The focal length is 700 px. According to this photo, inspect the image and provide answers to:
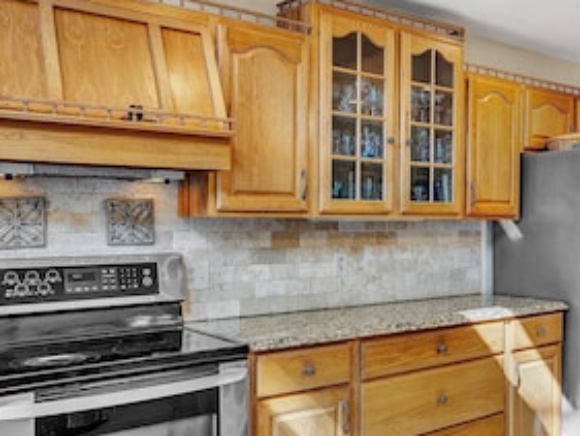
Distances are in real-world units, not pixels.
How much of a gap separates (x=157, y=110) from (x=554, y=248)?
2106 mm

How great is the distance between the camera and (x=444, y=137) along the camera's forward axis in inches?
133

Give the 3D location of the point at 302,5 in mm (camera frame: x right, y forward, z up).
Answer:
(67, 3040, 899)

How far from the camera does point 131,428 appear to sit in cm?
227

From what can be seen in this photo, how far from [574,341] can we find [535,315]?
0.29 m

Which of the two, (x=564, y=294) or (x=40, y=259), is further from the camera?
(x=564, y=294)

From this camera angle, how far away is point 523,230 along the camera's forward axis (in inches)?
144

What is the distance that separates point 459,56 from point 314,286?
1328mm

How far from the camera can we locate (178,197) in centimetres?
295

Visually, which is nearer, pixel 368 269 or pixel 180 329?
pixel 180 329

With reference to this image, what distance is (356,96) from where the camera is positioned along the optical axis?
3.06 meters

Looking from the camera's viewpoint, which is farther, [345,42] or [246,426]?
[345,42]

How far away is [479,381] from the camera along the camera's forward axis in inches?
122

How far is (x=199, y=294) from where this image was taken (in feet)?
9.80

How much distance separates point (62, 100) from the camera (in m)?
2.38

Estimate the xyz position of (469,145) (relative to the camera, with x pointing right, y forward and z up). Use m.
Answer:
(0.91, 3.45, 0.37)

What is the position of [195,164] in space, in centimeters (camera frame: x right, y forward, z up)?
(-31, 259, 19)

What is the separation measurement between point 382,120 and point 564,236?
115cm

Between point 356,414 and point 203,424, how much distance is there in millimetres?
647

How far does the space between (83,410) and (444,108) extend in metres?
2.11

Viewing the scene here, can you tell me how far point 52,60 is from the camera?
2.40m
